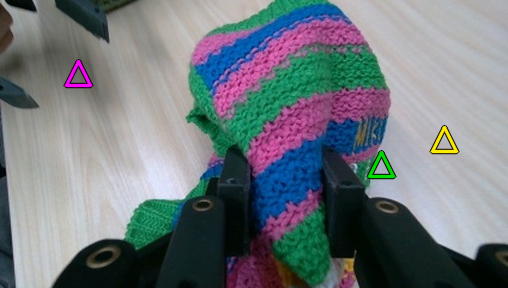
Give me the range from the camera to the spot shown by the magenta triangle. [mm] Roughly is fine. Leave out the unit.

250

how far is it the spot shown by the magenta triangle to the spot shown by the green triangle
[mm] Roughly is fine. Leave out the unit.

278

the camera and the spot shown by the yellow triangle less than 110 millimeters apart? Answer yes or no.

No

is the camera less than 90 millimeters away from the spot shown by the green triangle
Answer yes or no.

No

